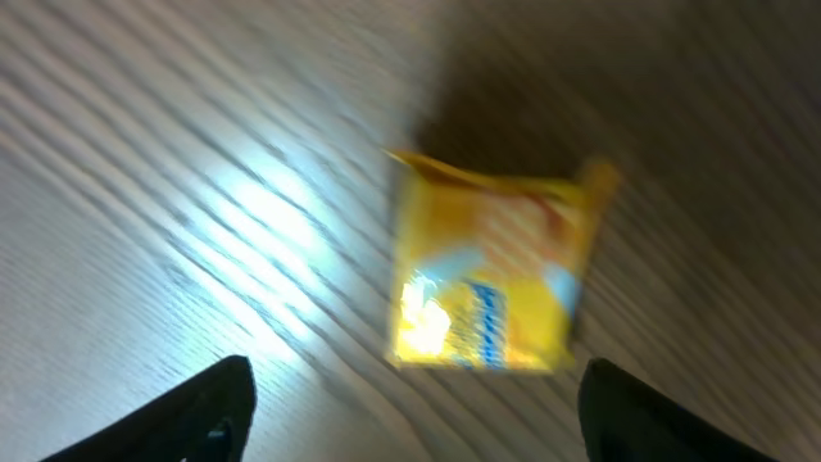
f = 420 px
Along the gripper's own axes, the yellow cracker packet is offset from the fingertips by 2.4cm to the right, 2.2cm up and 3.2cm forward.
